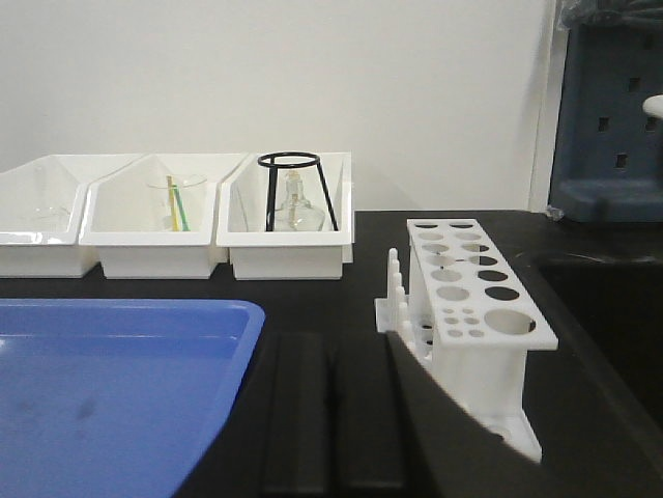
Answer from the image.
> What's the range from the camera to the point at (285, 402) in millimetres? Number only.
87
> Judging from the image, how far is the point at (547, 455) from the point at (440, 186) in millimetres? Number only.
544
> Tell me the distance from the viewpoint to the point at (334, 361). Report lengths in millimetres. Number only.
101
> For this image, is the point at (155, 149) less than 1900 mm away from the camera?
Yep
> Is the point at (471, 439) or is the point at (392, 32) the farther one from the camera?
point at (392, 32)
> I want to know how far the point at (440, 186) is from the camera. Report lengths in millimetres. Number only.
842
> Find the real distance, not the image one, between the point at (334, 361) and the point at (285, 402). Report lengths in millimetres. Number only.
17
